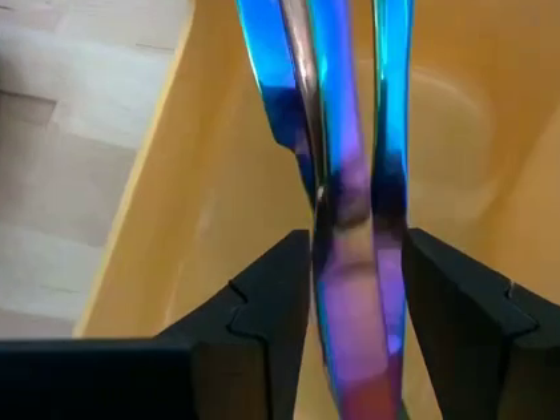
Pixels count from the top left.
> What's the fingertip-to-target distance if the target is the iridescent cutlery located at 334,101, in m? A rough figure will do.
0.04 m.
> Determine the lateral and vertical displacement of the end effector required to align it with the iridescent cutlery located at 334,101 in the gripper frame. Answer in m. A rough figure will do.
0.01 m left, then 0.04 m up.
